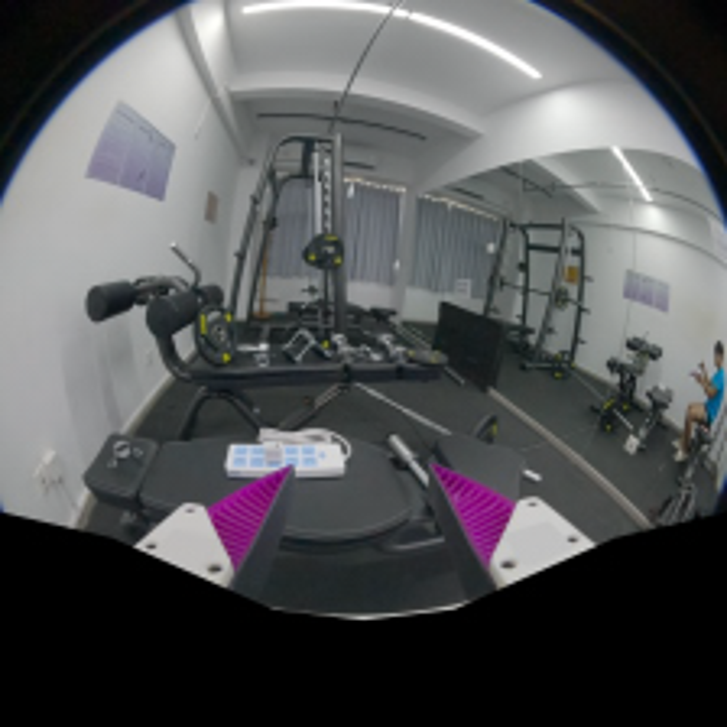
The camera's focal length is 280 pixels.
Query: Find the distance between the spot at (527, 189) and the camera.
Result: 383.9 cm.
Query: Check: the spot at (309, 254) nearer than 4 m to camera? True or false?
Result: True.
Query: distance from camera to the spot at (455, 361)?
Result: 309.9 cm.
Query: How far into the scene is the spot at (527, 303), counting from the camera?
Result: 476.7 cm.
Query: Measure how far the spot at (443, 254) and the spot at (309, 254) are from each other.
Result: 365.2 cm.
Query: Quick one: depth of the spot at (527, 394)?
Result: 268.4 cm.
